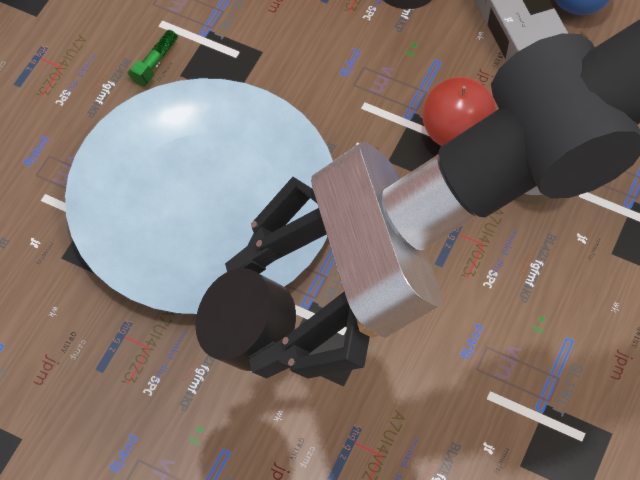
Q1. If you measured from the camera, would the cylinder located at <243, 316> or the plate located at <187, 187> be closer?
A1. The cylinder.

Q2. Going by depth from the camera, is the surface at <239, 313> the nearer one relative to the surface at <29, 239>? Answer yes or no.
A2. Yes.

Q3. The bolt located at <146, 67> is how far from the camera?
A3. About 111.3 centimeters.

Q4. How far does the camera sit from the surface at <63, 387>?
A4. About 99.7 centimeters.

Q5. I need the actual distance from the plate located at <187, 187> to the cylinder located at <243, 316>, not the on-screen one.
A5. About 28.6 centimeters.

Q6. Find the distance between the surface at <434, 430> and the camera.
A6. About 98.3 centimeters.

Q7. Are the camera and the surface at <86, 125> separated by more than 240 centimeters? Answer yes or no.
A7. No.

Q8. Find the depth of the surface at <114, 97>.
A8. About 112.1 centimeters.

